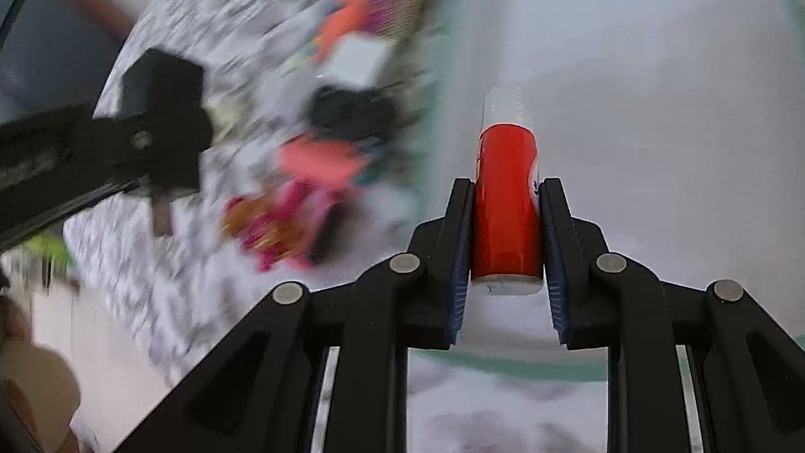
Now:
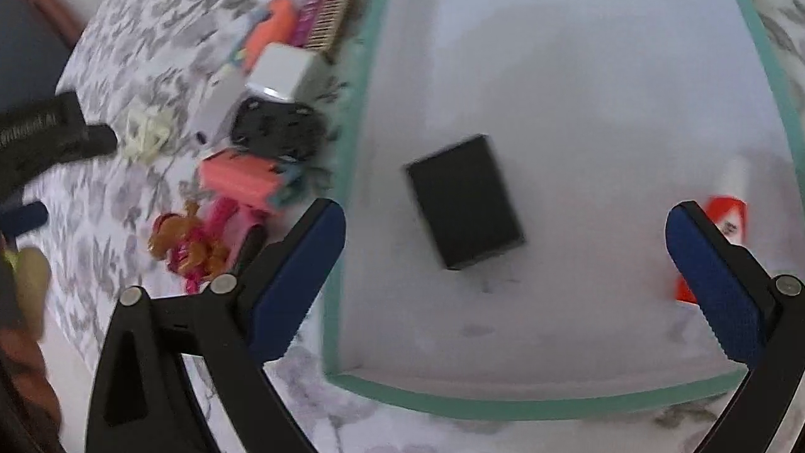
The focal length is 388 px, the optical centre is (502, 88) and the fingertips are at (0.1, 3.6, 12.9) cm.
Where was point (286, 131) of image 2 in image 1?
[363, 117]
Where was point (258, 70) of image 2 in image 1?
[333, 59]
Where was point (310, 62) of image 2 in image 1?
[385, 51]
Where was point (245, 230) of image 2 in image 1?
[324, 210]
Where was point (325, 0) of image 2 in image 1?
out of view
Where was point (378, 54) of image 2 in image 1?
[456, 43]
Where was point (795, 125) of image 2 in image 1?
out of view
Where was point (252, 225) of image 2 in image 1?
[330, 204]
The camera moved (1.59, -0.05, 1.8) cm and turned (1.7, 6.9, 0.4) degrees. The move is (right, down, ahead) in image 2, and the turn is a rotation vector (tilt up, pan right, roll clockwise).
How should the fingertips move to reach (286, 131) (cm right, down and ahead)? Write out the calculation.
Match in image 1: (363, 117)
Lens distortion: too large to triangulate
Depth ≈ 20.8 cm
Right of the camera ≈ -13.0 cm
Down from the camera ≈ 2.6 cm
Offset = (right, down, depth) − fingertips = (-13.0, 2.6, 20.8) − (0.1, 3.6, 12.9) = (-13.1, -1.0, 7.9) cm
Would closing now pinch that exact spot? no
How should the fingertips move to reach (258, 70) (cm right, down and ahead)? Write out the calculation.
Match in image 1: (333, 59)
Lens distortion: too large to triangulate
Depth ≈ 22.7 cm
Right of the camera ≈ -16.6 cm
Down from the camera ≈ -1.2 cm
Offset = (right, down, depth) − fingertips = (-16.6, -1.2, 22.7) − (0.1, 3.6, 12.9) = (-16.7, -4.8, 9.8) cm
Would closing now pinch that exact spot? no
